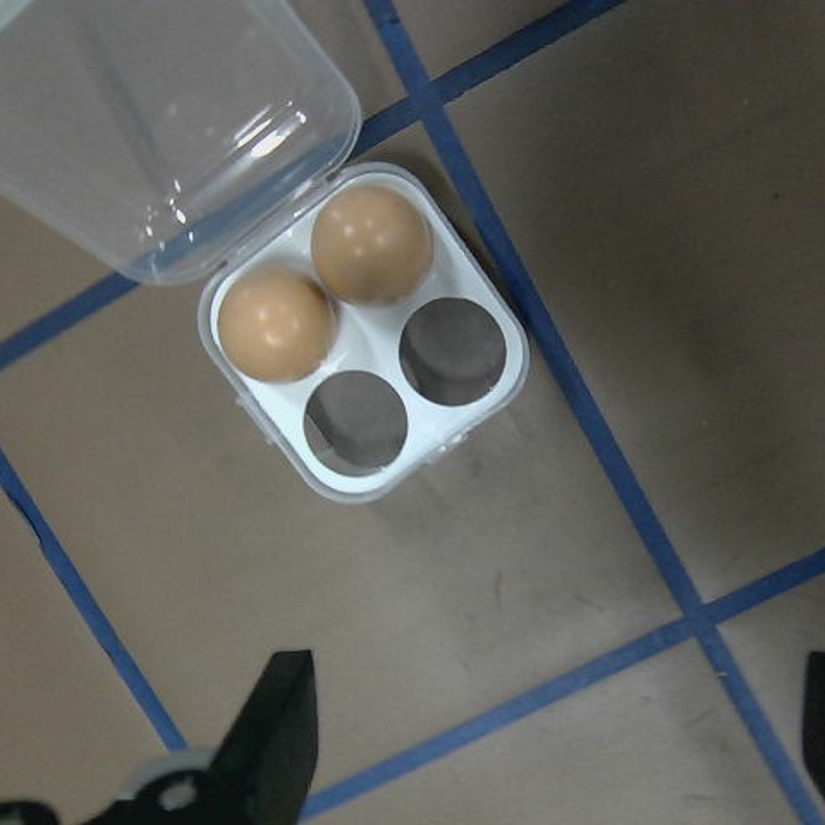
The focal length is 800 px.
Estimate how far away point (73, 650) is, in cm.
36.4
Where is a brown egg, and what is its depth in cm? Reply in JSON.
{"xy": [370, 241], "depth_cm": 26.6}
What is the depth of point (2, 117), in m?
0.32
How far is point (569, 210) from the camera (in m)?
0.31
